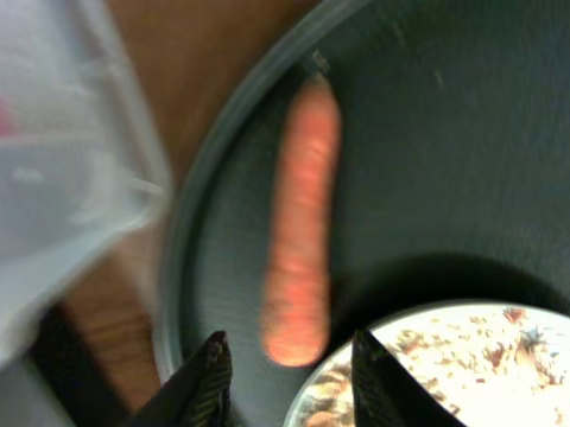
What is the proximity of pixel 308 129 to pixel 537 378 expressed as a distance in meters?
0.162

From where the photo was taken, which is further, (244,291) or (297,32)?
(244,291)

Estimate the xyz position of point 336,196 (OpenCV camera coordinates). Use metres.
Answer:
(0.024, -0.008, 0.177)

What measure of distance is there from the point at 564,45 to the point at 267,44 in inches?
4.72

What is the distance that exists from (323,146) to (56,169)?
5.10 inches

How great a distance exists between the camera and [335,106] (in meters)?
0.161

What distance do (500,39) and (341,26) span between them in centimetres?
6.5

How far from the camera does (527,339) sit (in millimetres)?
175

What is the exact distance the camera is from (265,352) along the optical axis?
0.205 metres

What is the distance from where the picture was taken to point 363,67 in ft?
0.524

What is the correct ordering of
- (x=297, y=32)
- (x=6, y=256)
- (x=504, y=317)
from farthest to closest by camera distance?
(x=6, y=256)
(x=504, y=317)
(x=297, y=32)

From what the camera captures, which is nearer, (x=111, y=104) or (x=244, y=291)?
(x=111, y=104)

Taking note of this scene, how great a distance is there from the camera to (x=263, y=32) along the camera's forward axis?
0.163 m

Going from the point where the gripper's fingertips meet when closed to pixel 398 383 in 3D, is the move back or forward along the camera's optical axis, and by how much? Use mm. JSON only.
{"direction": "back", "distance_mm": 29}

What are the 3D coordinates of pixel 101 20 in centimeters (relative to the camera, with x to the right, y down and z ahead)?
(-8.0, -8.5, 17.0)

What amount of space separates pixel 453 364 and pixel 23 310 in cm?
22.8

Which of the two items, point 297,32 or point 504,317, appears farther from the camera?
point 504,317

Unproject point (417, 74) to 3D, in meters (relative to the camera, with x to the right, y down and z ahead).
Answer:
(0.055, -0.058, 0.159)

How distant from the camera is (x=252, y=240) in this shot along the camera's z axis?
18.7cm

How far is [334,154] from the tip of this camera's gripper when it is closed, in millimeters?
92

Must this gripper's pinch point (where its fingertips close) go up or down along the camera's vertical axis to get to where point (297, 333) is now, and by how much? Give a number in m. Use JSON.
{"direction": "down", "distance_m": 0.019}

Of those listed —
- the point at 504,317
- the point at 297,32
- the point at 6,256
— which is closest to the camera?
the point at 297,32

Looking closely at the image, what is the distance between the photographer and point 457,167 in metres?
0.168

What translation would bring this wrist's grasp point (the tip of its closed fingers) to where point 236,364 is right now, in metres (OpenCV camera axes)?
(-0.027, 0.048, 0.113)

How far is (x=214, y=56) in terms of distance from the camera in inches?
6.64

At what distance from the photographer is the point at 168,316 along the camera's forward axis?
7.30 inches

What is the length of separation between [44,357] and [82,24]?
0.181m
